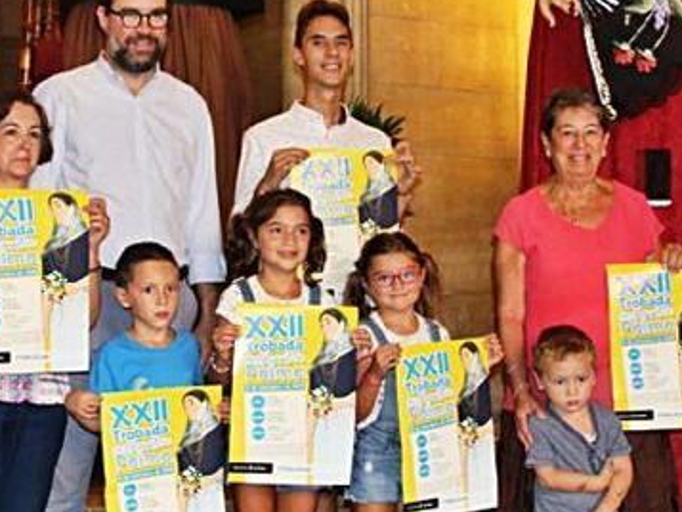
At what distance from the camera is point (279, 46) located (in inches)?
308

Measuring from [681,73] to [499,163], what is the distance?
245cm

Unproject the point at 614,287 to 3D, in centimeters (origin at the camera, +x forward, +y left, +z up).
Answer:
(463, -71, -8)

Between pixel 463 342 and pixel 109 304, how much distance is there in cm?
103

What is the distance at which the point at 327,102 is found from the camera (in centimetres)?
517

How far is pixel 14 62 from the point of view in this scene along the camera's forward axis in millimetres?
9067

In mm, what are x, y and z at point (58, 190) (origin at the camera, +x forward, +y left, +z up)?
(4368, 714, 166)

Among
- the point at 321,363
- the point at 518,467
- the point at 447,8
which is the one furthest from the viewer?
the point at 447,8

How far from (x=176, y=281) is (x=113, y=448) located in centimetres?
49

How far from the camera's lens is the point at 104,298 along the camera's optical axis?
191 inches

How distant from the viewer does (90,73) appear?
484 cm

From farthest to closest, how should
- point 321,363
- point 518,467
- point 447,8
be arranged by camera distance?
1. point 447,8
2. point 518,467
3. point 321,363

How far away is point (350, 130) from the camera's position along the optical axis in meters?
5.21

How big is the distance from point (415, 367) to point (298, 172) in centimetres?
71

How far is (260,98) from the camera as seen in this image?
806 cm

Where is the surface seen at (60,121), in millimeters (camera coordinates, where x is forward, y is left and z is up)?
(4780, 777, 373)

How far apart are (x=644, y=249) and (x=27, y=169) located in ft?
5.69

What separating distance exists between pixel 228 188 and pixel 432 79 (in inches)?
58.3

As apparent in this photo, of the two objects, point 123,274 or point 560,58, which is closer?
point 123,274

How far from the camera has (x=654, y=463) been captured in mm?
5050

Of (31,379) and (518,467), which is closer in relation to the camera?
(31,379)

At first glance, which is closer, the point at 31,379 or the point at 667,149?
the point at 31,379

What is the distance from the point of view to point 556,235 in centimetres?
483
